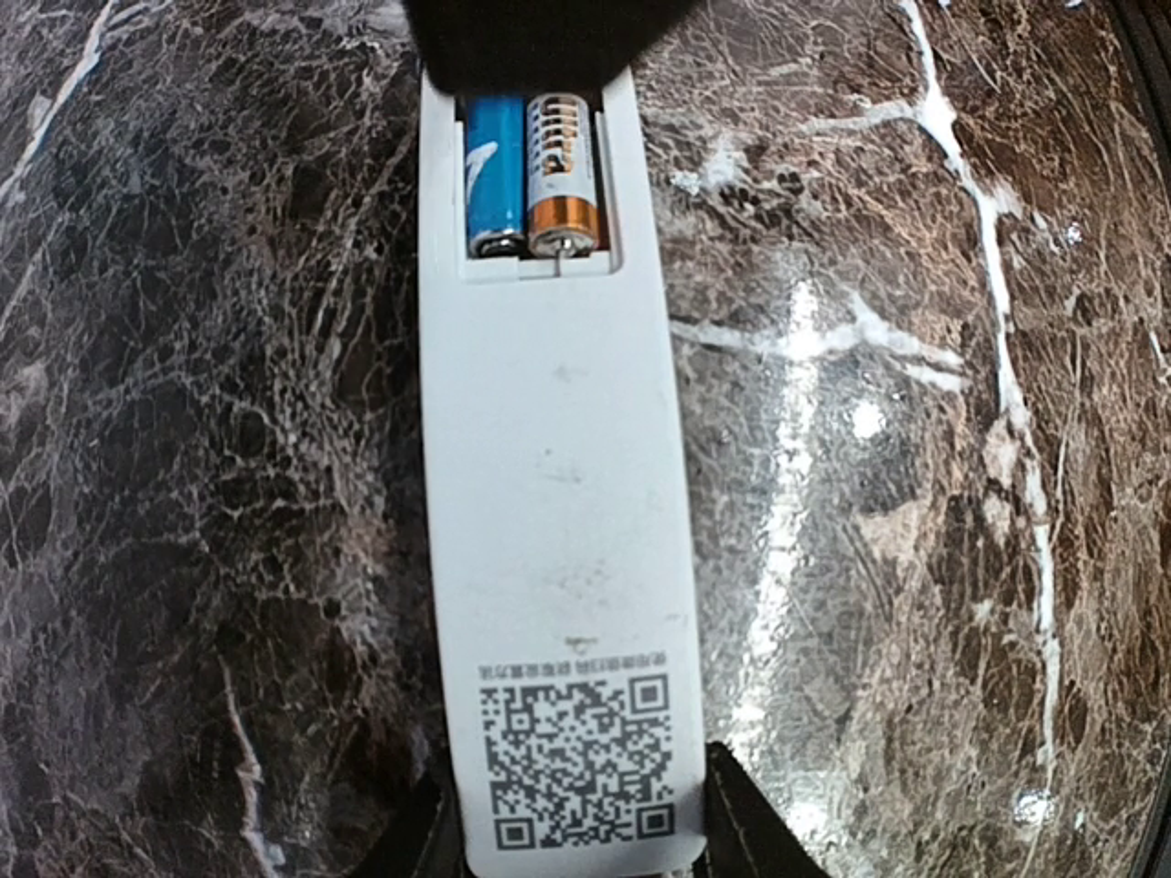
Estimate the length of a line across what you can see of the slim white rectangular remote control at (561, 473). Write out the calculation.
Physical span ≈ 3.4 cm
Endpoints: (426, 484), (683, 465)
Apparent span = √((683 − 426)² + (484 − 465)²) = 258 px
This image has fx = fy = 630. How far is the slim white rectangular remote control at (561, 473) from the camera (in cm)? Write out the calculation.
Depth = focal length × physical span ÷ apparent span = 630 × 3.4 ÷ 258 = 8.3 cm
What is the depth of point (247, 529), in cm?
9.8
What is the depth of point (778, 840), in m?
0.062
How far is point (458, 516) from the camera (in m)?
0.081
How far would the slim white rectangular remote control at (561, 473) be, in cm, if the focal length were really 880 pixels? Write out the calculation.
Depth = focal length × physical span ÷ apparent span = 880 × 3.4 ÷ 258 = 11.6 cm
